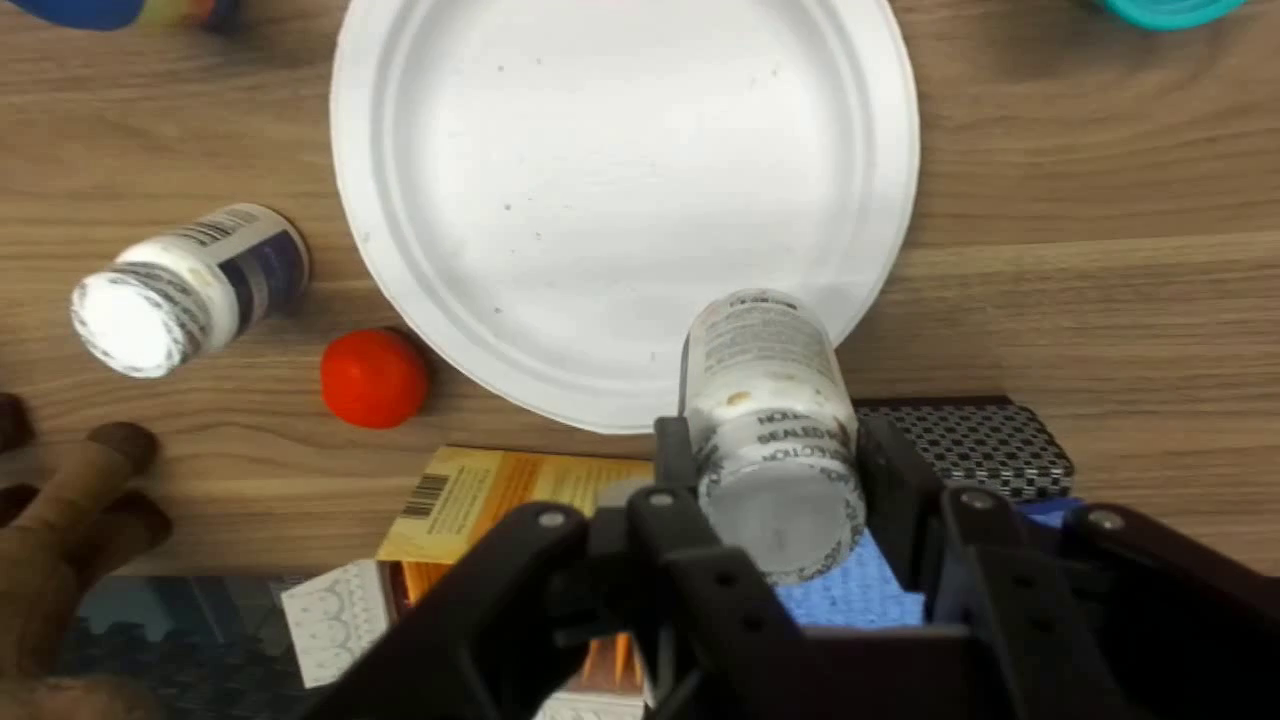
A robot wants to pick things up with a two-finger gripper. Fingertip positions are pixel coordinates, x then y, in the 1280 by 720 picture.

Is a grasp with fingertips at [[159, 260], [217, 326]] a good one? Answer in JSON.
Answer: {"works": false, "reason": "too_narrow"}

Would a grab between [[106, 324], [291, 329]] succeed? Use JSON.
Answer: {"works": true}

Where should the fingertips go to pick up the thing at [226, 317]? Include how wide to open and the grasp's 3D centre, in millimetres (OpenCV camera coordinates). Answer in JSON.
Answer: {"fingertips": [[125, 214], [246, 367]], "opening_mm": 68, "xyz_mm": [-172, -27, 278]}

